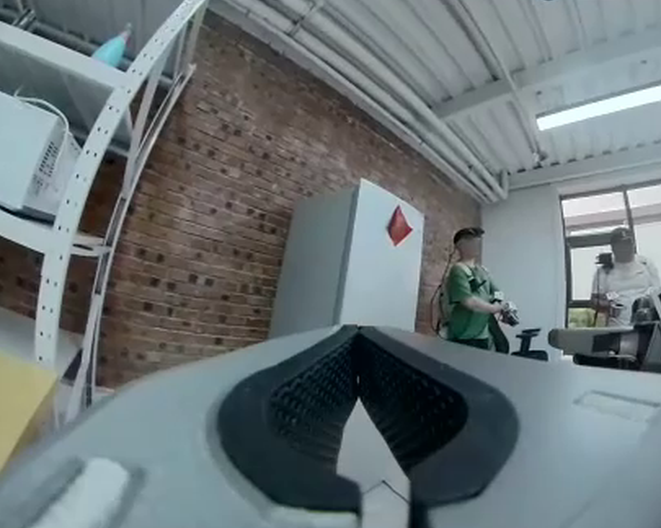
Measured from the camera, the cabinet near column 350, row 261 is 3 feet away.
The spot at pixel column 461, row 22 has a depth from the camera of 3 feet.
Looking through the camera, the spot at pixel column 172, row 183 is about 3 feet away.
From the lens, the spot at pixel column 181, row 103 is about 3 feet away.
